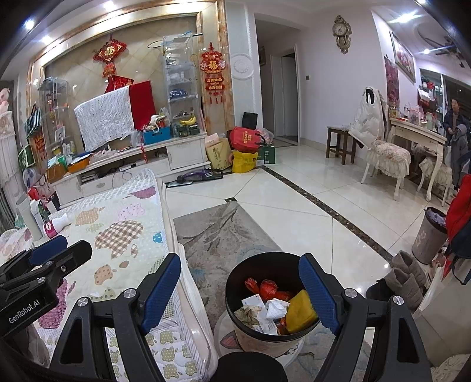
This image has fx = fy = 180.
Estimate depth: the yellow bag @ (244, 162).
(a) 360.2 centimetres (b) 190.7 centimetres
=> b
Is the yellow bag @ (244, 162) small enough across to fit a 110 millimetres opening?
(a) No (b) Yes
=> a
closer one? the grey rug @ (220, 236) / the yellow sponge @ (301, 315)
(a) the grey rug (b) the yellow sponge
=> b
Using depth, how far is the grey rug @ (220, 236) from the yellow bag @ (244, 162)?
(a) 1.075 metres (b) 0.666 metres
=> a
